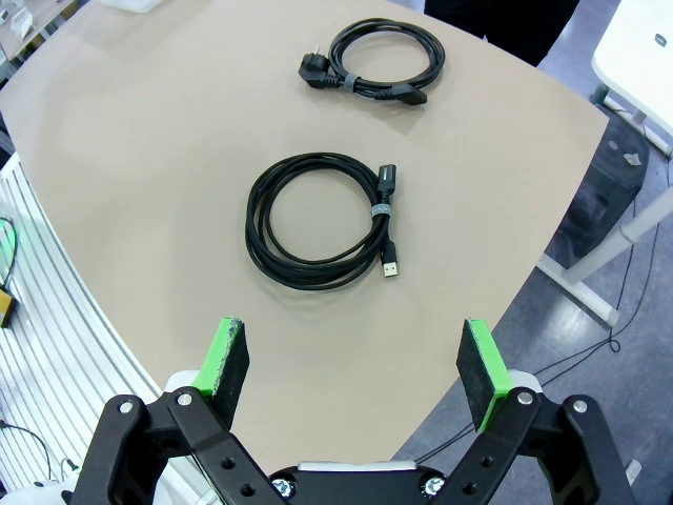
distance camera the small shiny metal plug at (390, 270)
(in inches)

approx. 13.8 in

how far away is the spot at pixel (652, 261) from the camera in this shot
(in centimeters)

approx. 113.5 cm

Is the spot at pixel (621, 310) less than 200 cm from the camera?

yes

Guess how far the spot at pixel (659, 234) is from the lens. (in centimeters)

approx. 116.2 cm

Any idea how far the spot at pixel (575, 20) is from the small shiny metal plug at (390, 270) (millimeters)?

approx. 2359 mm

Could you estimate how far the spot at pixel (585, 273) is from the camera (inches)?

approx. 39.6 in

